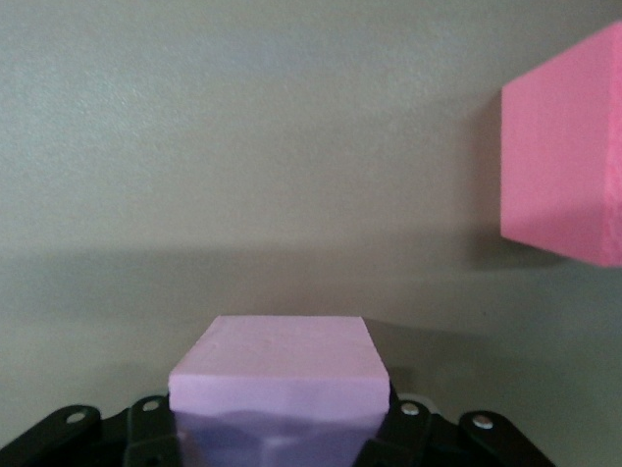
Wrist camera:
**In three-dimensional space, how far apart are the spot at column 60, row 195 and the spot at column 564, row 441? Report lengths in centimeters.**
24

**Judging by depth only, is the spot at column 270, row 410 nearer to the viewer than the spot at column 564, row 441?**
Yes.

**Could you check which is nearer to the camera, the spot at column 293, row 413 or the spot at column 27, row 341?**
spot at column 293, row 413

